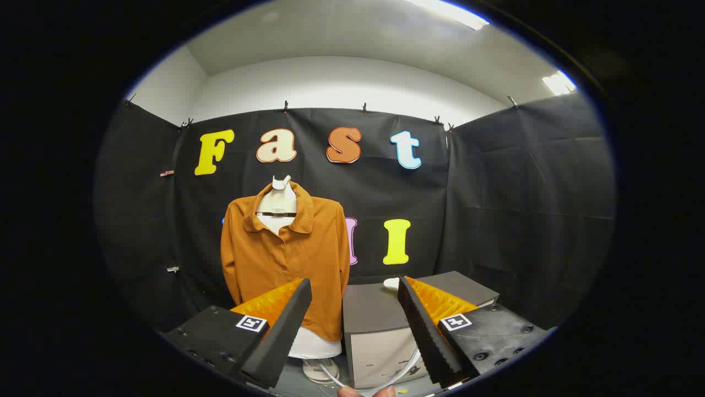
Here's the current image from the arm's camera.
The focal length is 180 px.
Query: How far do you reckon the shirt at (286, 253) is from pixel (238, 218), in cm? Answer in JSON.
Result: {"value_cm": 20.7}
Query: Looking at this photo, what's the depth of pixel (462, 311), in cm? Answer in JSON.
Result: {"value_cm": 7.6}
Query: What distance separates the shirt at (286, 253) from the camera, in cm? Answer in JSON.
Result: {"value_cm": 49.5}
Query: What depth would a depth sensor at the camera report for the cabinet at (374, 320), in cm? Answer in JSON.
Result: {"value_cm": 40.5}
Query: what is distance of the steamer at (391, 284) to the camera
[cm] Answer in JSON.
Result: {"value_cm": 59.0}
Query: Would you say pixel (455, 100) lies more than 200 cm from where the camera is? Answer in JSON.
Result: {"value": false}
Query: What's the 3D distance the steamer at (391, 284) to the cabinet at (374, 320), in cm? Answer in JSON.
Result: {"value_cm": 20.4}
